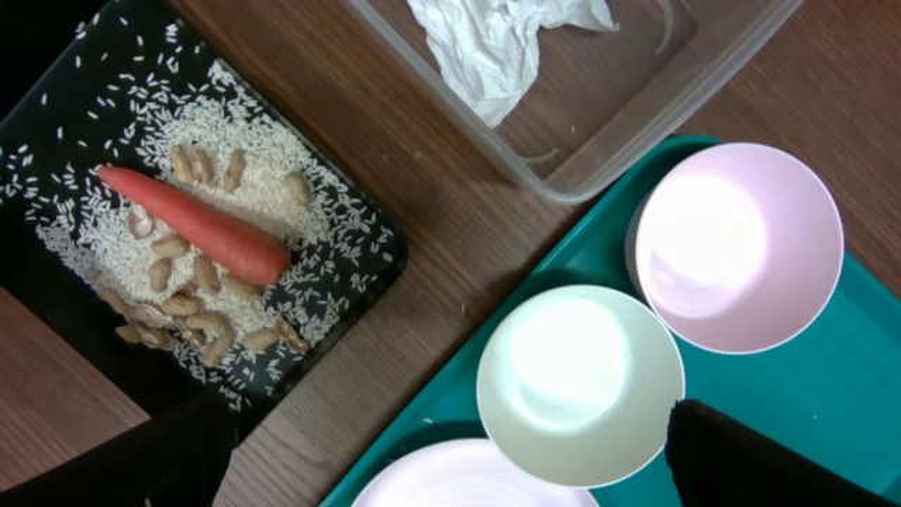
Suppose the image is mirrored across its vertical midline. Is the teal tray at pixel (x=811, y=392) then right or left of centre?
left
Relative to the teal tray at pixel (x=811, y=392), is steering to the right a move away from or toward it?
toward
